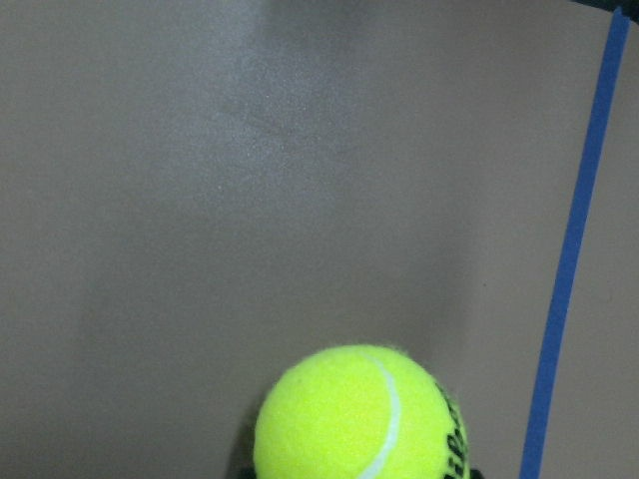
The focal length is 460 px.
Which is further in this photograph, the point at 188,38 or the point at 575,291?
the point at 575,291

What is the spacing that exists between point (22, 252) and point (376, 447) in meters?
0.131

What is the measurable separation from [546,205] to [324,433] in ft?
0.510

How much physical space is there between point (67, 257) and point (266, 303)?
0.071 m

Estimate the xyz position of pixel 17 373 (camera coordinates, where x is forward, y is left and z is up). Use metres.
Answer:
(0.152, 0.100, -0.045)

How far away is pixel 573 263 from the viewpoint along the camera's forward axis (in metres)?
0.218

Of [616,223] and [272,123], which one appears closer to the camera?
[272,123]

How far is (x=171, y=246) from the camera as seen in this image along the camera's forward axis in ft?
0.555

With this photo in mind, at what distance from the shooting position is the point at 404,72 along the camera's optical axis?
204mm

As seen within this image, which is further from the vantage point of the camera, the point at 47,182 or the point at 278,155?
the point at 278,155

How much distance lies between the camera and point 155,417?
16.2 centimetres

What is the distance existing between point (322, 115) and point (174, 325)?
102mm

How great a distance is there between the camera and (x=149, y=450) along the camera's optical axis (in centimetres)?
16.0

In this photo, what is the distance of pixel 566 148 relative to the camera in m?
0.224

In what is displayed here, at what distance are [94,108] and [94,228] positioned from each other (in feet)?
0.144

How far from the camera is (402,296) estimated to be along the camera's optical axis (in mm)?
192

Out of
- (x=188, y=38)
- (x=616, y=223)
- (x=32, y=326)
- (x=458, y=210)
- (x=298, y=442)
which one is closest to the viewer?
(x=298, y=442)

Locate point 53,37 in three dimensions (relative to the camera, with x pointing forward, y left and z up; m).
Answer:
(0.165, 0.096, 0.072)

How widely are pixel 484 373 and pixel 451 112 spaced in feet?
0.382

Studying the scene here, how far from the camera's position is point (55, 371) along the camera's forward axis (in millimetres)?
155

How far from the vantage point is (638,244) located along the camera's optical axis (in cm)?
23.0

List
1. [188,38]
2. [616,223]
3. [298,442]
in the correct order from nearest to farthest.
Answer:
[298,442], [188,38], [616,223]

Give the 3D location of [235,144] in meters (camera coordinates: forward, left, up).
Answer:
(0.180, 0.033, 0.037)
